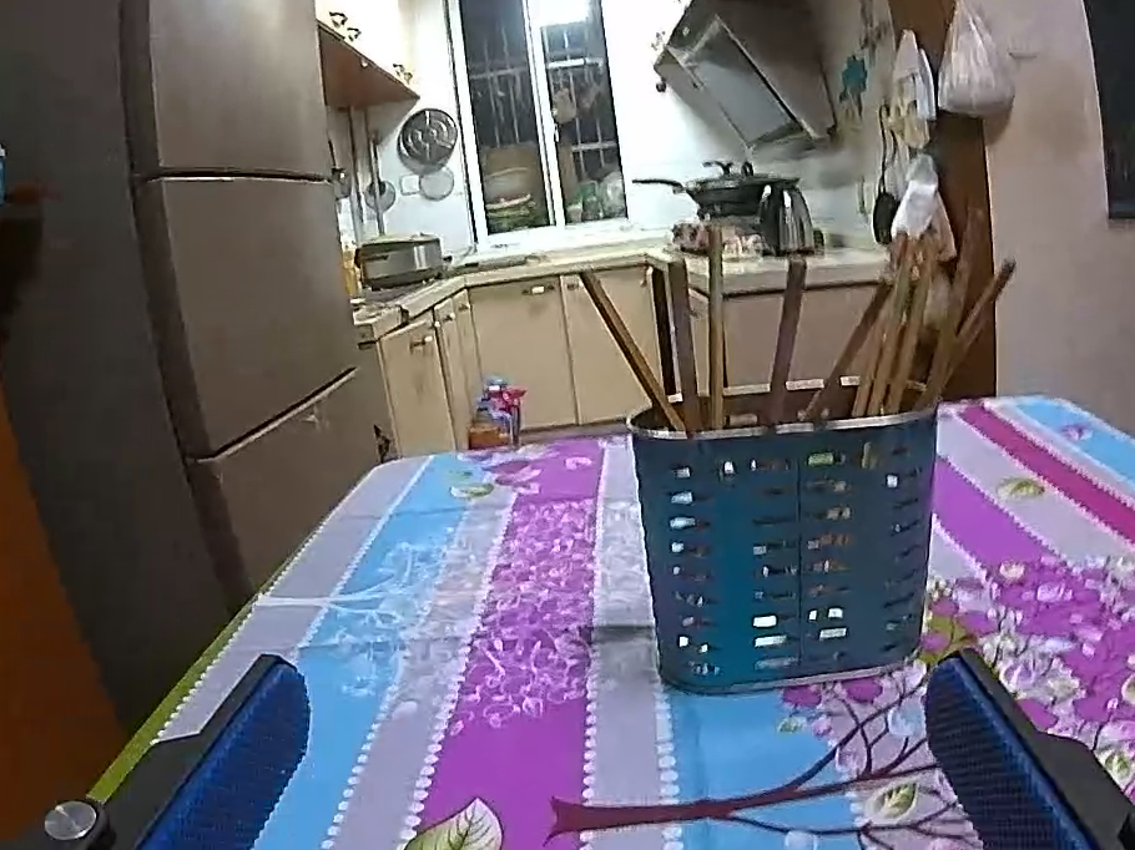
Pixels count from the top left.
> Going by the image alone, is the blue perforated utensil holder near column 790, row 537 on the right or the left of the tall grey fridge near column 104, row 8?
right
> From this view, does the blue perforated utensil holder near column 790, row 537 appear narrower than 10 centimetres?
no
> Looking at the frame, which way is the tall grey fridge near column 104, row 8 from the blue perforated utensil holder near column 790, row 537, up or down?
up
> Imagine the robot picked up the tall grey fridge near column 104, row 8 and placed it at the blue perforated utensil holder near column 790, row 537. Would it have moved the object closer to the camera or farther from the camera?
closer
